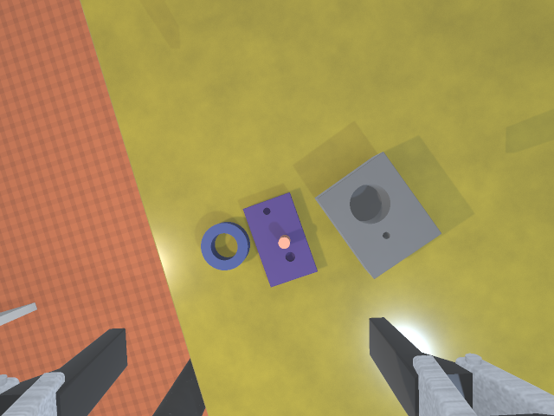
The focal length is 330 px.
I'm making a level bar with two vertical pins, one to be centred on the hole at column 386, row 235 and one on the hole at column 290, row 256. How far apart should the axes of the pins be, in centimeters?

~11 cm

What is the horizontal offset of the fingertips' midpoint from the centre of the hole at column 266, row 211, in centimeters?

~5 cm

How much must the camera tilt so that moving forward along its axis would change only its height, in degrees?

~4°

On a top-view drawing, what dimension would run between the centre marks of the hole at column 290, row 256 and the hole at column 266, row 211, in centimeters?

~6 cm

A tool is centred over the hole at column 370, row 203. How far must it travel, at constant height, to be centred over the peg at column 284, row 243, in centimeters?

~10 cm

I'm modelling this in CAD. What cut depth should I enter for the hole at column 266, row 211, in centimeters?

~1 cm

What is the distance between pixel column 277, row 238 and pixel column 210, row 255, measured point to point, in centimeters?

~8 cm

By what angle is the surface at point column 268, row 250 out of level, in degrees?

~0°

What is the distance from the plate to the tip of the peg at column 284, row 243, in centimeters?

~2 cm

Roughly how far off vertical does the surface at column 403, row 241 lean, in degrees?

~90°

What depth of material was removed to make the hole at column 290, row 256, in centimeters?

~1 cm

